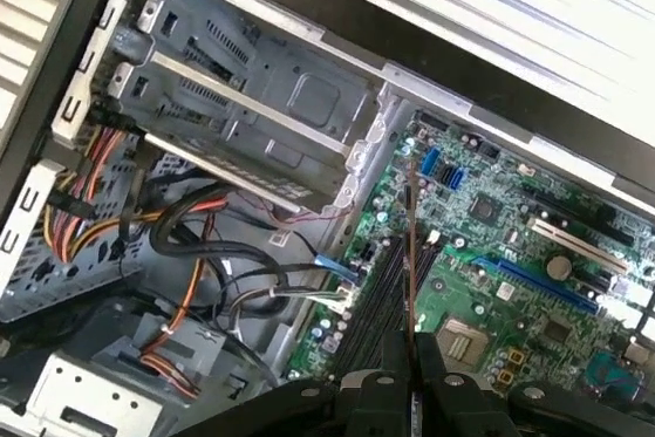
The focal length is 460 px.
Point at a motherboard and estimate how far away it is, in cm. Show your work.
Position in the image: (537, 272)
Opposite edges: (352, 241), (642, 386)
Size in the image = sqrt((642 - 352)**2 + (386 - 241)**2) = 324 px
Real size ~ 24.6 cm
Depth = focal length * real size / size in the image = 460 * 24.6 / 324 = 34.9 cm
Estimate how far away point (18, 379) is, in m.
0.245
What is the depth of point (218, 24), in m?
0.281
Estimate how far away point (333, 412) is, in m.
0.107
